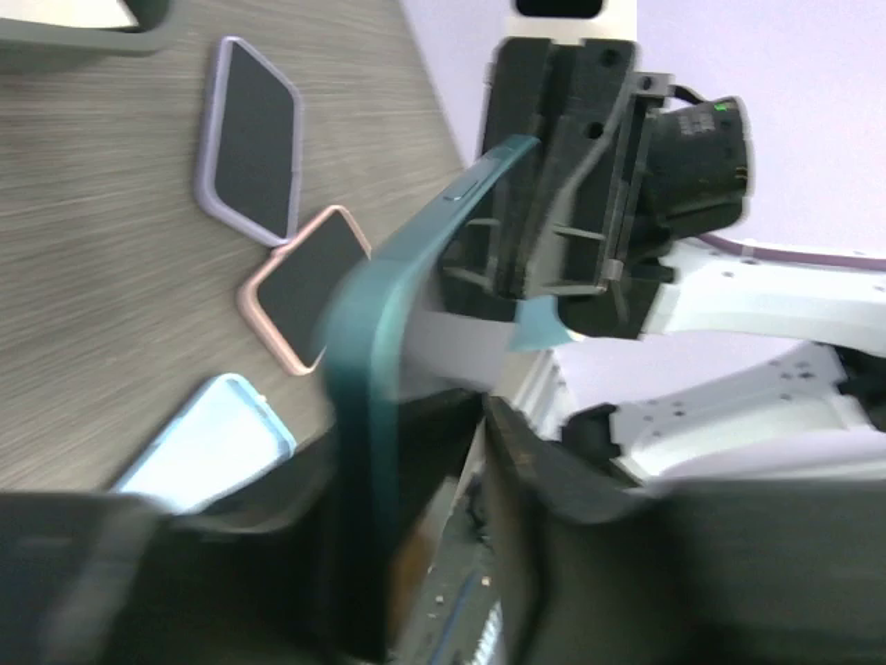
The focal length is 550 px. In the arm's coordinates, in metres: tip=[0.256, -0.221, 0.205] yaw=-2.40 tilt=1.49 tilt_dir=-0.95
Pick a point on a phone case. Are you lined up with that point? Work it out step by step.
Phone case: pixel (213, 207)
Going straight down, the gripper lands at: (73, 501)
Error right in the picture ≈ 0.017 m
Error up in the picture ≈ 0.185 m
Picture right, in the arm's axes = (cos(yaw), sin(yaw)) = (cos(-2.40), sin(-2.40)) = (-0.737, -0.675)
Picture up, in the arm's axes = (-sin(yaw), cos(yaw)) = (0.675, -0.737)
Move = error right × picture right + error up × picture up = 0.017 × (-0.737, -0.675) + 0.185 × (0.675, -0.737) = (0.112, -0.148) m
Goal = tip + move = (0.256, -0.221) + (0.112, -0.148) = (0.368, -0.369) m
Length of the move = √(0.112² + (-0.148)²) = 0.186 m
Lined up (within 0.02 m)? 0.186 ≥ 0.02, so no
